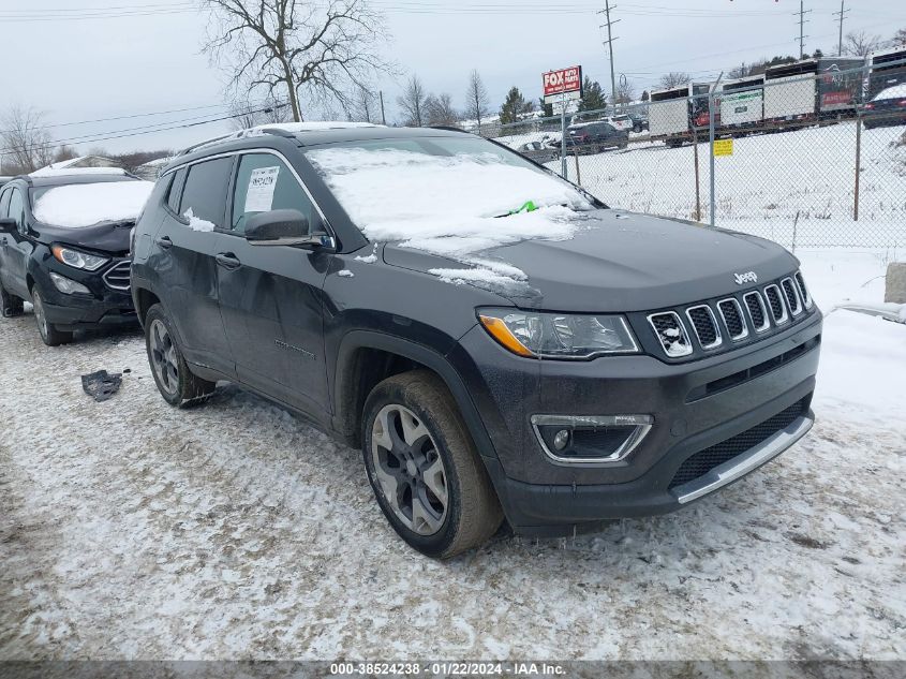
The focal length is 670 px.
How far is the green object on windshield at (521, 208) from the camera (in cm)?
343.0
